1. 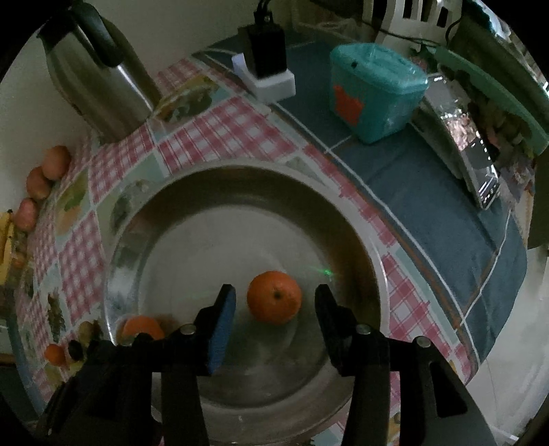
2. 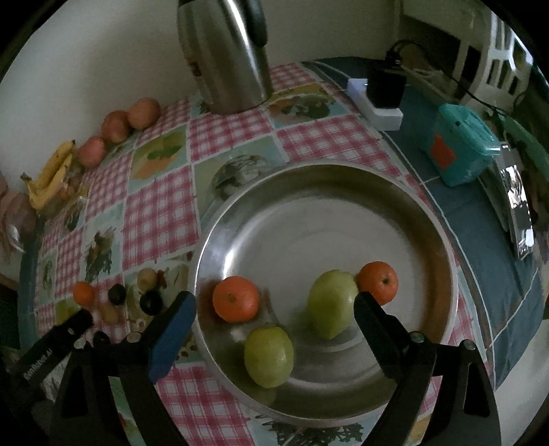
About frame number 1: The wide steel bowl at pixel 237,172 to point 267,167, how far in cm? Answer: around 2.6 cm
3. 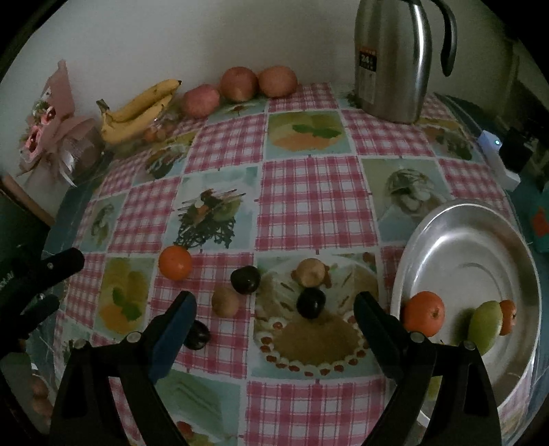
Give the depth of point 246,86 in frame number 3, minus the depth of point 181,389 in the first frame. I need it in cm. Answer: 28.9 cm
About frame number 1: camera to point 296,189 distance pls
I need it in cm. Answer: around 15.5 cm
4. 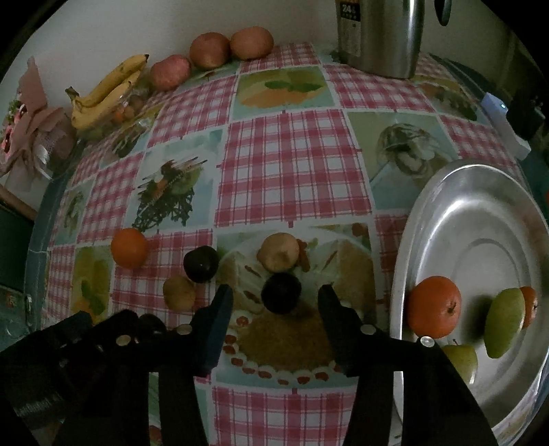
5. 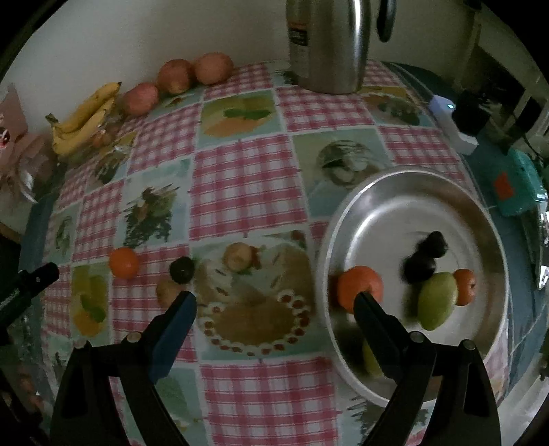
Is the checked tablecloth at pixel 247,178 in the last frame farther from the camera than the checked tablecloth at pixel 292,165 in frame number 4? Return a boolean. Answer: true
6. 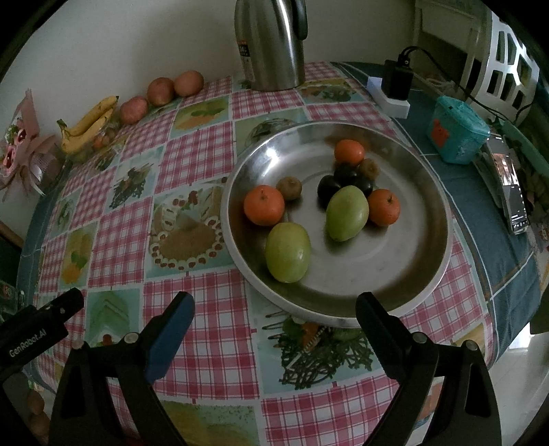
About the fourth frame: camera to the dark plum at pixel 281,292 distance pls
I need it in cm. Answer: around 12.2 cm
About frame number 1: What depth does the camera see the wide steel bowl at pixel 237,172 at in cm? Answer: around 16.4 cm
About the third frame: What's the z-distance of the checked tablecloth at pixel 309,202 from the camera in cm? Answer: around 22.7 cm
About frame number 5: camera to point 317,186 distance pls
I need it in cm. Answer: around 21.7 cm
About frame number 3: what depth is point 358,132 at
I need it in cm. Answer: around 26.3 cm
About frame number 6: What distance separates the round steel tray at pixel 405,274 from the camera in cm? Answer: around 17.1 cm
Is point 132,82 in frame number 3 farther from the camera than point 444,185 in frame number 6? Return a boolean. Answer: true
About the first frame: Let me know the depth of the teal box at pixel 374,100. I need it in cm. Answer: around 13.5 cm
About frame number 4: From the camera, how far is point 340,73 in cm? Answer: around 21.2 cm
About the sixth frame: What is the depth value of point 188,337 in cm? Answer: around 17.5 cm
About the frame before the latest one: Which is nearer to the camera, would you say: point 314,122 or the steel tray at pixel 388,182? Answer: the steel tray at pixel 388,182
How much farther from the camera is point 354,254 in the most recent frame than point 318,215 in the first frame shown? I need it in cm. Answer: 3.8 cm
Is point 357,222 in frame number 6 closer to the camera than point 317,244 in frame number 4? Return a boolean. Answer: false
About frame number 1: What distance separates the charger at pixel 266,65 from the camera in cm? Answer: around 18.0 cm
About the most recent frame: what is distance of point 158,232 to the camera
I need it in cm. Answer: around 23.7 cm
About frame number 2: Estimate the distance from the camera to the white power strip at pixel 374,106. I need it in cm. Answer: around 23.2 cm
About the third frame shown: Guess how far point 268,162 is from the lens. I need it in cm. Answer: around 26.7 cm
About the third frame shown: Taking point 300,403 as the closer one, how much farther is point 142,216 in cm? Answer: around 13.5 cm
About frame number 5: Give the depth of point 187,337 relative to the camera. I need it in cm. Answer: around 18.0 cm
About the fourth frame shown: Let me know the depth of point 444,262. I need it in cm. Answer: around 12.0 cm
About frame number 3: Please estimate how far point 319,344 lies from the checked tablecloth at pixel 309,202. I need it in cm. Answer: around 14.5 cm
